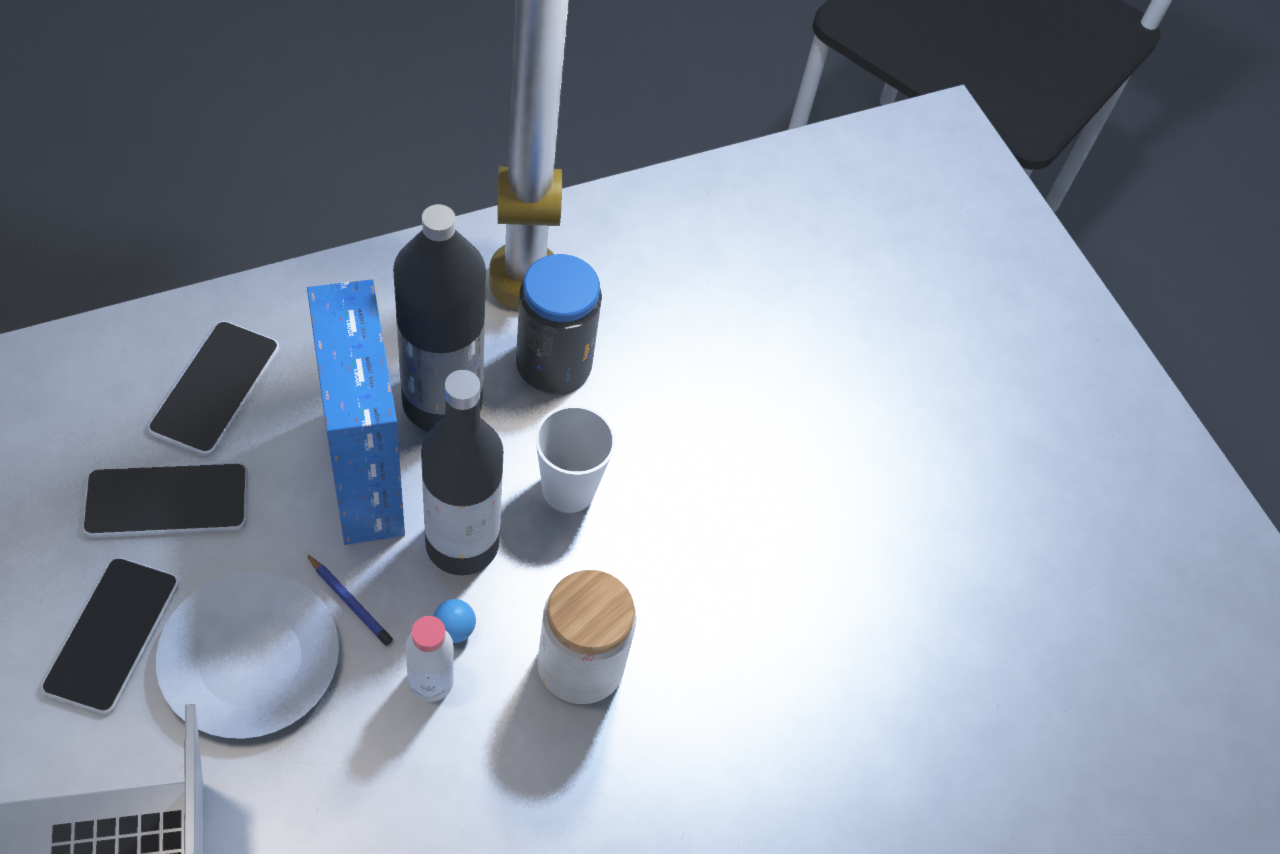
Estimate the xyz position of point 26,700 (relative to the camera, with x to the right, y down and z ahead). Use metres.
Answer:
(-0.577, 0.257, 1.350)

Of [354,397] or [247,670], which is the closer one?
[354,397]

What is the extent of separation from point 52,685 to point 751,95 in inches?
72.86

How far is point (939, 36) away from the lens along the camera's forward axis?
2.255 m

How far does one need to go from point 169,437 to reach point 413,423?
253 mm

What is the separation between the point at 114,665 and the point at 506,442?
17.82 inches

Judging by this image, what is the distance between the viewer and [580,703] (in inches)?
55.06

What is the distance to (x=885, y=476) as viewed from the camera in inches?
62.16

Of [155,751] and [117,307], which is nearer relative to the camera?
[155,751]

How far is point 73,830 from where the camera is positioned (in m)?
1.282

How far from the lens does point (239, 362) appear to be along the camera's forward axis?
1.557 m

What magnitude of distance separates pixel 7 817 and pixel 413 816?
35.9cm

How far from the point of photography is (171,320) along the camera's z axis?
5.200 feet

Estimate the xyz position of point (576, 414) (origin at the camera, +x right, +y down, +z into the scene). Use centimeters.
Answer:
(-6.5, -1.3, 146.7)

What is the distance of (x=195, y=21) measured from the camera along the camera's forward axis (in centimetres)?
272.7

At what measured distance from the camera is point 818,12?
2257 mm

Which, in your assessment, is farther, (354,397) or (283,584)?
(283,584)
